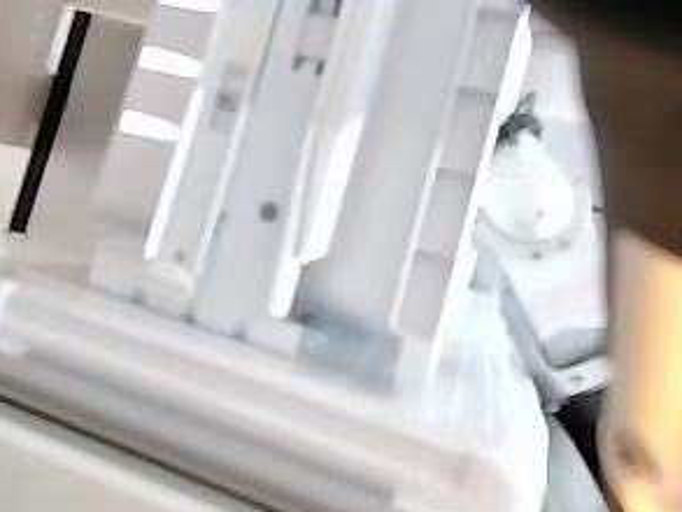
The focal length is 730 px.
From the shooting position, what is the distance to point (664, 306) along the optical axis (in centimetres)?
8.1

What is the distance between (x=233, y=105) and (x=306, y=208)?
0.06 m

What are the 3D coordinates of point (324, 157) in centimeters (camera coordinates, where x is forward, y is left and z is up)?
(28.0, 0.6, 3.9)

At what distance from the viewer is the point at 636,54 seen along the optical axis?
0.06 meters

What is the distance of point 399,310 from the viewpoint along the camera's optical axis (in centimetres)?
27.1

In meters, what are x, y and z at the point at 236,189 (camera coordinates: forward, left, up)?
(0.293, 0.043, 0.027)

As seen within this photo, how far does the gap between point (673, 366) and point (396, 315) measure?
0.19 m

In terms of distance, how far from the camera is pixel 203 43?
30.1 cm

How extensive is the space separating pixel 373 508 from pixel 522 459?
53mm

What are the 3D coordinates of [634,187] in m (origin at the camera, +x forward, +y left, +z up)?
(0.074, -0.030, 0.007)

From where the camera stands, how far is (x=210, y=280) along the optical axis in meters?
0.29

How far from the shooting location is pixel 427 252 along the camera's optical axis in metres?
0.27

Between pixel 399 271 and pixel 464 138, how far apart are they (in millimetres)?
55

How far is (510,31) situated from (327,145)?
82mm

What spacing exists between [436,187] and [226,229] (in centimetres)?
8.5

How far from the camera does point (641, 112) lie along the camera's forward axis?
6.7 cm

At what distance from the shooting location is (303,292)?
0.28 metres

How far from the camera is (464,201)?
26.7cm
